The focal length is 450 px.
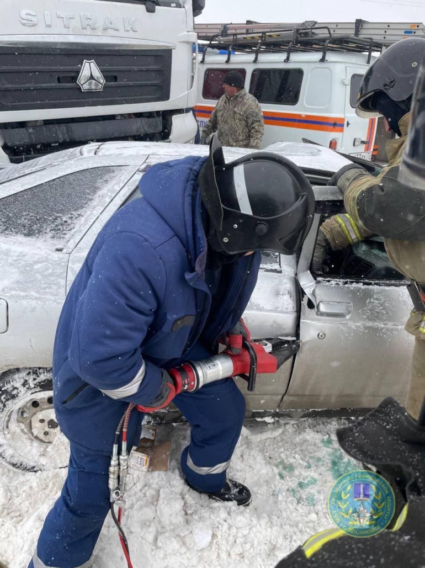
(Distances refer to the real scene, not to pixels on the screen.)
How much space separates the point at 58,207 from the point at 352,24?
731cm

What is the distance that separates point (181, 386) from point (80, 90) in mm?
3965

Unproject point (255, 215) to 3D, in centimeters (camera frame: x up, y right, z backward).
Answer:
(21, 13, -137)

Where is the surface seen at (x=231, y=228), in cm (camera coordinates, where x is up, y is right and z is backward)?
(17, 6, -138)

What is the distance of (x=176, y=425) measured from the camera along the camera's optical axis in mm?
2559

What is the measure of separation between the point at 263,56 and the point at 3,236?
6.84 m

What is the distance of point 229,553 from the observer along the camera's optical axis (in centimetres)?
201

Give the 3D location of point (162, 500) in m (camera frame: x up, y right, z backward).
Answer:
(-1.04, -0.24, -2.17)

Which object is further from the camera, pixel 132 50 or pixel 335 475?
pixel 132 50

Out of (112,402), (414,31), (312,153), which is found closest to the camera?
(112,402)

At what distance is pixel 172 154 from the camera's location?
2.55 metres

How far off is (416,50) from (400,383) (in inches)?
60.5

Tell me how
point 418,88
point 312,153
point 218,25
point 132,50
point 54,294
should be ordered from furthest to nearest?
point 218,25 > point 132,50 > point 312,153 > point 54,294 > point 418,88

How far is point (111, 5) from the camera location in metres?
4.41

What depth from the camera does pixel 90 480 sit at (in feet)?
5.57

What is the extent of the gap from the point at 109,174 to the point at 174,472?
1.57 meters

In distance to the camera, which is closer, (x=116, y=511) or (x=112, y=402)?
(x=112, y=402)

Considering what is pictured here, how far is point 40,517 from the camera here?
206 centimetres

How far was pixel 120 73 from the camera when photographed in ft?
15.8

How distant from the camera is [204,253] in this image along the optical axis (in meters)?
1.37

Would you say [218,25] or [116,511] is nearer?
[116,511]

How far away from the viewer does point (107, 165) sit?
241cm

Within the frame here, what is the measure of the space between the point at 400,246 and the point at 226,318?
759mm
